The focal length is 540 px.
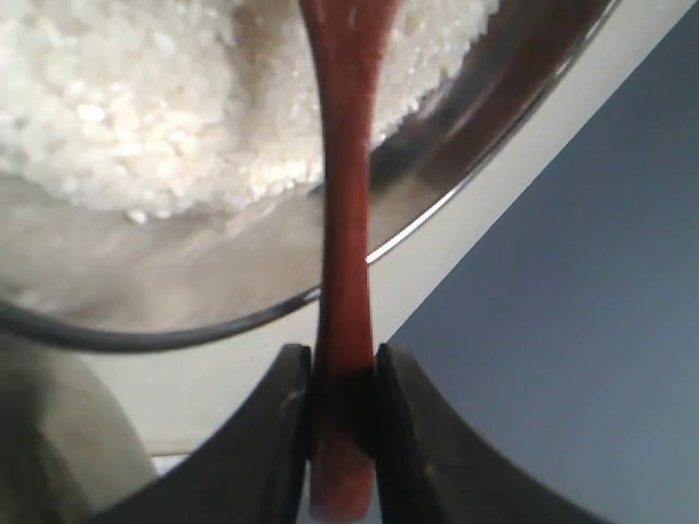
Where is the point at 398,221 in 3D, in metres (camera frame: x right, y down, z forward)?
(0.011, -0.004, 0.123)

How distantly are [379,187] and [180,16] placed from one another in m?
0.062

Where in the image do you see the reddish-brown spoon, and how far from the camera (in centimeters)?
(344, 164), 9.3 centimeters

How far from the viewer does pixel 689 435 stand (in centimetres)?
47.4

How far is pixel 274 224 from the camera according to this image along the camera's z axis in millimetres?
118

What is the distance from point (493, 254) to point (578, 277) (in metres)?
0.079

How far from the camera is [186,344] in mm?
83

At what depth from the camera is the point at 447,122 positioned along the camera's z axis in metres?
0.129

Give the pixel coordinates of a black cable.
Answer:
(141, 337)

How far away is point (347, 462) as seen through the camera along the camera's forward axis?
0.104 meters

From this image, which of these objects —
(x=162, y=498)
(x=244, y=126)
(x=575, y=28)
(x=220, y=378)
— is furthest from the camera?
(x=220, y=378)

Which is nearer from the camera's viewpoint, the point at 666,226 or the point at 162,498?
the point at 162,498

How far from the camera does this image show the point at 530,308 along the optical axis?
1.688 feet

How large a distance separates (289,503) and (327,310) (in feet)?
0.109

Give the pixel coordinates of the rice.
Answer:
(130,121)

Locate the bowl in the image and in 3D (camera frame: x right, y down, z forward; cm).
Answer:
(514, 87), at (3.9, -3.5, 12.6)

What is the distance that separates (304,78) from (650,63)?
19.87 inches

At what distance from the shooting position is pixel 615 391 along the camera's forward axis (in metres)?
0.493

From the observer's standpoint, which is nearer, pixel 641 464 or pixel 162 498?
pixel 162 498

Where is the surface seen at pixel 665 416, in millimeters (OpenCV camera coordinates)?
(280, 156, 479)

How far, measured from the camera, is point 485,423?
521 mm
